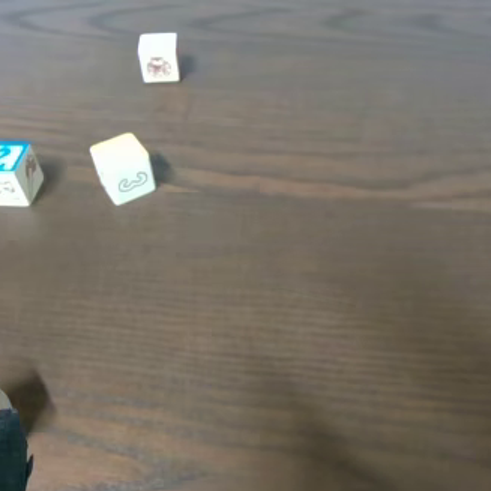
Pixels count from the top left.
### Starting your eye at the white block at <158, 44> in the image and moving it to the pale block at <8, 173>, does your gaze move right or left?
left

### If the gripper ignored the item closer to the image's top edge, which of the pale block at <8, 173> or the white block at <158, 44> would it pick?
the pale block

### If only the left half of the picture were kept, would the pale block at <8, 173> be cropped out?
no

